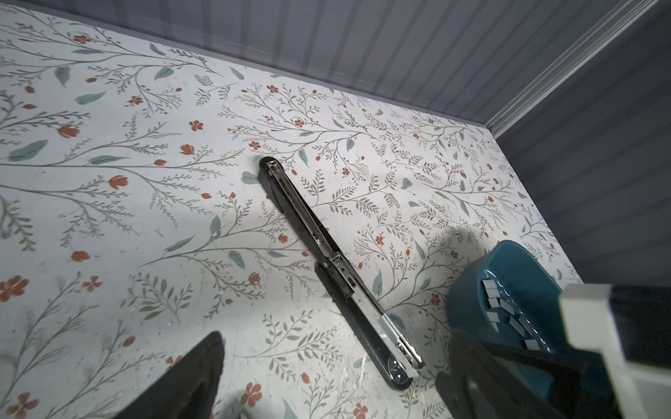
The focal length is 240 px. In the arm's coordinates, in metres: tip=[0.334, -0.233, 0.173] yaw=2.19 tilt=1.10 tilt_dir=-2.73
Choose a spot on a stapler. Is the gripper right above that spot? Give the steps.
Stapler: at (395, 357)
Going straight down, the gripper lands at: (269, 365)
Offset right in the picture ≈ 0.130 m
Offset up in the picture ≈ 0.008 m
Picture right, in the arm's axes = (cos(yaw), sin(yaw)) = (cos(2.19), sin(2.19)) = (-0.580, 0.814)
Picture up, in the arm's axes = (-sin(yaw), cos(yaw)) = (-0.814, -0.580)
Move = offset right × picture right + offset up × picture up = 0.130 × (-0.580, 0.814) + 0.008 × (-0.814, -0.580) = (-0.082, 0.101) m
Target = tip + move = (0.334, -0.233) + (-0.082, 0.101) = (0.252, -0.132) m
Length of the move = √((-0.082)² + 0.101²) = 0.130 m
Lined up (within 0.02 m)? 0.130 ≥ 0.02, so no
